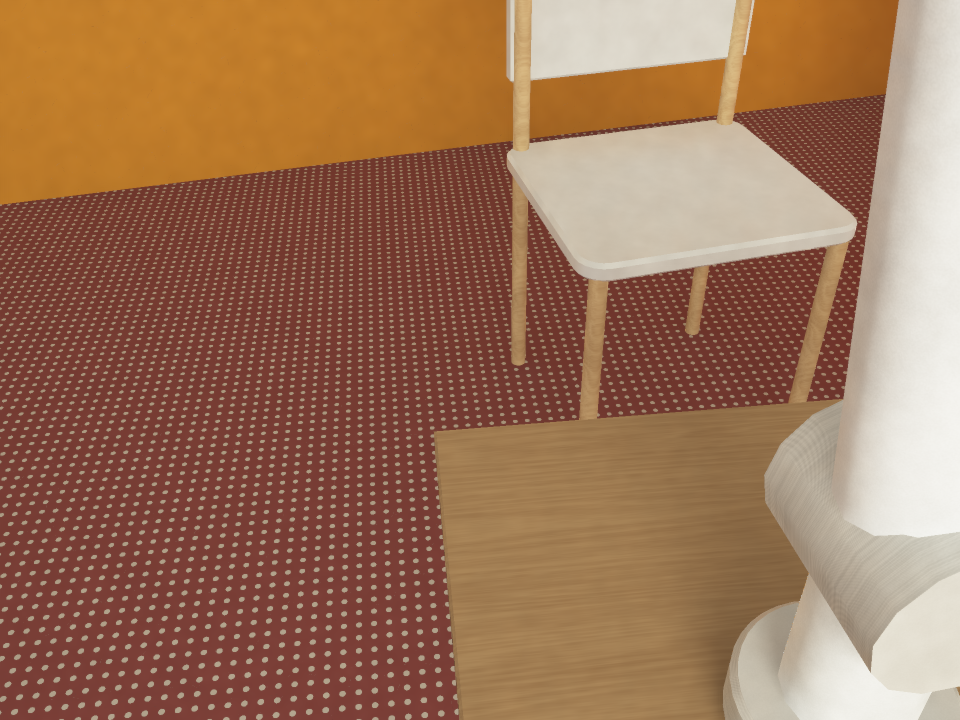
- Of the point at (695, 478) and the point at (855, 129), is the latter farther from the camera? Return JSON.
- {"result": true}
- The point at (771, 674) is how far from the camera? Measure in feet. Return JSON.
- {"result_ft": 1.7}
- Let me know the depth of the point at (412, 165). Measure in feet. Return JSON.
- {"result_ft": 8.4}
- How much distance lies between the point at (695, 478) and the point at (855, 129), point to point? Measure in feet. Return JSON.
- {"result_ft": 7.7}
- How much more depth does the point at (328, 167) have than the point at (367, 417)? Measure in feet. Return JSON.
- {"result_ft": 2.8}
